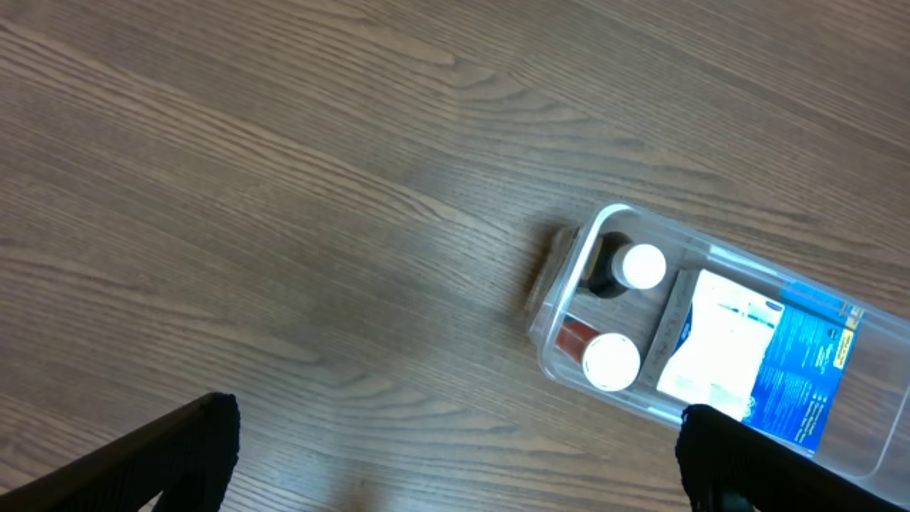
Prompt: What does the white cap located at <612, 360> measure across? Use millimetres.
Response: 35 mm

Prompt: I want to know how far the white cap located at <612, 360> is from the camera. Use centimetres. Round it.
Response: 27 cm

